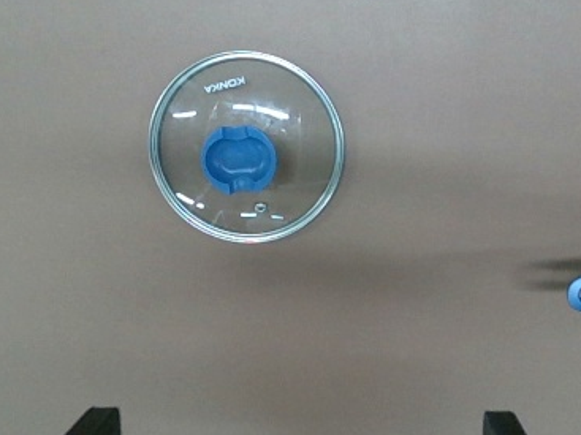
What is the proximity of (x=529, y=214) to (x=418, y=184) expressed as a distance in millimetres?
106

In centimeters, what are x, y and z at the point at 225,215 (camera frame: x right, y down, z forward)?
(-5.8, -0.2, 56.8)

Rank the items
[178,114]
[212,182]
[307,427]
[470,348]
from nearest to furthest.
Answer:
[212,182]
[178,114]
[470,348]
[307,427]

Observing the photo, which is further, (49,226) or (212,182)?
(49,226)

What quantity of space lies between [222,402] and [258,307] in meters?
0.110

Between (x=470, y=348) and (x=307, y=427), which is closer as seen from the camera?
(x=470, y=348)

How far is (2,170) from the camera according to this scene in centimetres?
57.5

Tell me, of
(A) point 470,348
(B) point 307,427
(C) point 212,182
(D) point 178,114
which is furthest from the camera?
(B) point 307,427

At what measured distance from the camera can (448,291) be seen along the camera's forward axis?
1.876 ft

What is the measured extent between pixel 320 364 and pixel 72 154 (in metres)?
0.304

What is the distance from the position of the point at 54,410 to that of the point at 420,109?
1.531 ft

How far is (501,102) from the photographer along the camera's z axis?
51.7 centimetres

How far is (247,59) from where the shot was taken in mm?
526

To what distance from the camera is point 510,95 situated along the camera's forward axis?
515 millimetres

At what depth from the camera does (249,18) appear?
0.517 metres

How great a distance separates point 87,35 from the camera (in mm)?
534

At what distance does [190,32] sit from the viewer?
0.525 metres

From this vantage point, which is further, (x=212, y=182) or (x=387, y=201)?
(x=387, y=201)

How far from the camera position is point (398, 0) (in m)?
0.502

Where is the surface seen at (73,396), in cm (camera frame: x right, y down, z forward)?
(-21.4, 17.7, 63.7)

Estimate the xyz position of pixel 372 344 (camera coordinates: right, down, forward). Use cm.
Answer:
(8.0, 12.2, 59.3)

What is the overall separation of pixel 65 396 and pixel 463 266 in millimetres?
412

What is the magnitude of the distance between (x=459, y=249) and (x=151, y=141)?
0.970 ft
